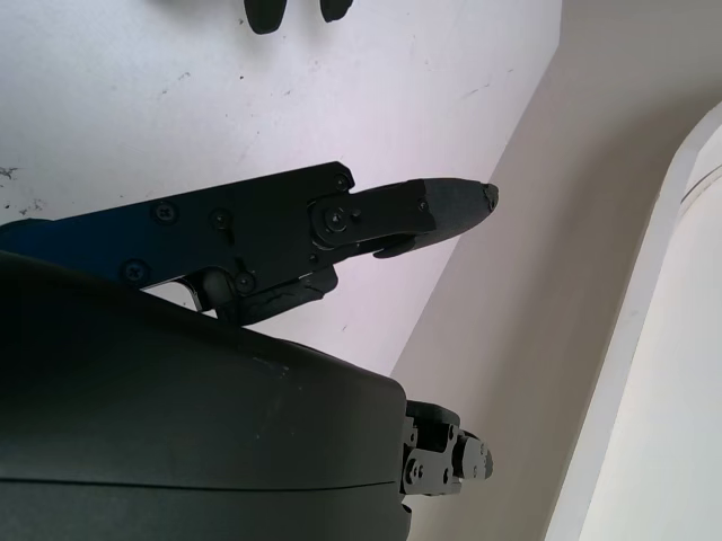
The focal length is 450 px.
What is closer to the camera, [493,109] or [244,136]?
[244,136]

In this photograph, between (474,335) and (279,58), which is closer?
(279,58)

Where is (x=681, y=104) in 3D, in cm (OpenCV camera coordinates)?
(59.8, -32.2, 84.4)

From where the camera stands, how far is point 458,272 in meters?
0.76

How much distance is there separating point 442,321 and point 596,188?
380 mm

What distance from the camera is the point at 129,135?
0.745 ft

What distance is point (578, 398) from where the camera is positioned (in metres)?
0.67

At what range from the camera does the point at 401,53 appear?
0.42 meters

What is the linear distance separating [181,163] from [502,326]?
585 millimetres

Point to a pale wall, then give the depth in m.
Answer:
[587,227], 0.777 m

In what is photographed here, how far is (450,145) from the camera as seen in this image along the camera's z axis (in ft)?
1.97

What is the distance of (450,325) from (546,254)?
212mm

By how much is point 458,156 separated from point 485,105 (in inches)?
4.03

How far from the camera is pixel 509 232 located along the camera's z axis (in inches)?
30.69

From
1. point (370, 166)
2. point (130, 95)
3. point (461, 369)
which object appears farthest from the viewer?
point (461, 369)

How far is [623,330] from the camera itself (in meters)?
0.69

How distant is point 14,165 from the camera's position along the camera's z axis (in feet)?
0.62

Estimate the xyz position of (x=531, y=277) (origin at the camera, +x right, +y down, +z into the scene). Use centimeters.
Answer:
(27.2, 1.1, 74.9)
